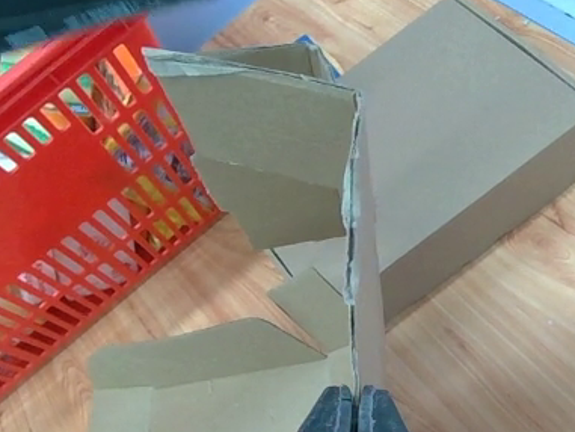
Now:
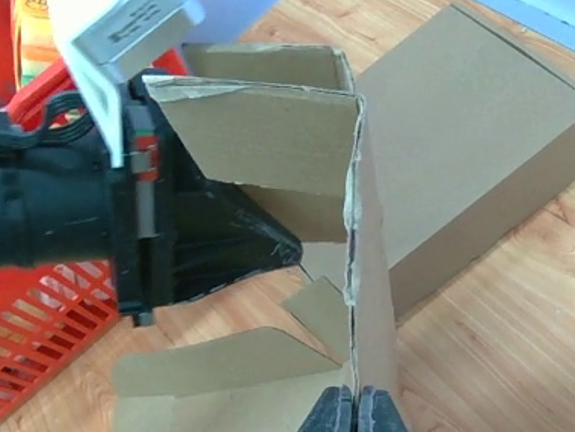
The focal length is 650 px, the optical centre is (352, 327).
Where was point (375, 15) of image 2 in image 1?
[372, 2]
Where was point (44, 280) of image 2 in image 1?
[23, 276]
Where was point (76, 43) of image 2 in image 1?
moved
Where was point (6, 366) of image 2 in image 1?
out of view
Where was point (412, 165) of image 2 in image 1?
[404, 165]
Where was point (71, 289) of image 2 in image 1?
[52, 285]
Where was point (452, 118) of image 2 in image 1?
[446, 117]
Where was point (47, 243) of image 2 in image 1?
moved
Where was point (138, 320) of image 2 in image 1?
moved
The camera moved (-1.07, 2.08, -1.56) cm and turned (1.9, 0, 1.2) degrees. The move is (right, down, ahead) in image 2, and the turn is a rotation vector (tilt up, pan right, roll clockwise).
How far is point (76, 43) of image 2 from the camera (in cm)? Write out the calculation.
In image 1: it moved, so can't triangulate
Estimated depth ≈ 21.2 cm
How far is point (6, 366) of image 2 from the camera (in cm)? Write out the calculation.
In image 1: out of view, so can't triangulate
Estimated depth ≈ 57.7 cm
